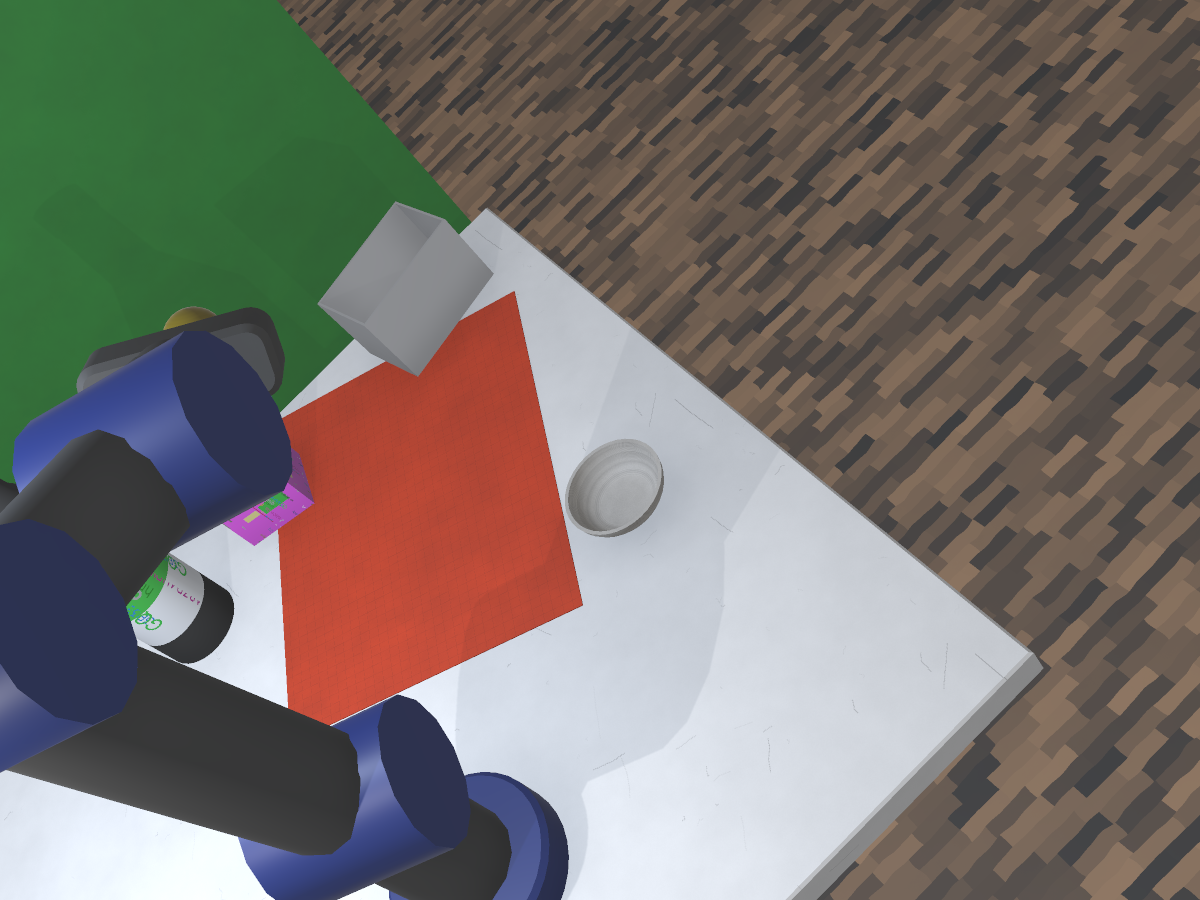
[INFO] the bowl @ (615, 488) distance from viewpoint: 1.1 meters.
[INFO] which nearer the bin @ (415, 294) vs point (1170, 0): The bin @ (415, 294).
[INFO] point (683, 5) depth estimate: 2.4 meters.
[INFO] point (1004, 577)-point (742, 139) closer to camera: Point (1004, 577).
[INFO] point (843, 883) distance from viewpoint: 1.5 meters.
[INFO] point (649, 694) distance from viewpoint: 1.0 meters.
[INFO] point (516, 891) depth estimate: 1.0 meters.
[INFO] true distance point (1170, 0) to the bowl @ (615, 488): 1.3 meters.
